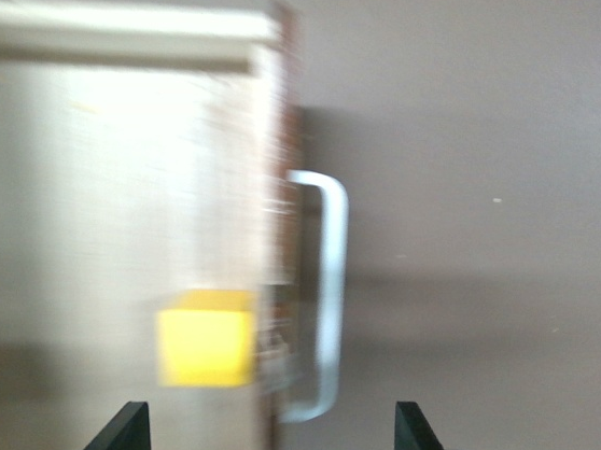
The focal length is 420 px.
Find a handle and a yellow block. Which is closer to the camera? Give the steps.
Handle: pixel (335, 204), depth ≈ 39.5 cm
Yellow block: pixel (206, 333), depth ≈ 25.0 cm
Compare the depths: 25.0 < 39.5
Closer to the camera: yellow block
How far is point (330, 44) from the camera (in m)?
0.368
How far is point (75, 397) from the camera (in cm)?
30.7
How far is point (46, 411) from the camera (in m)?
0.306
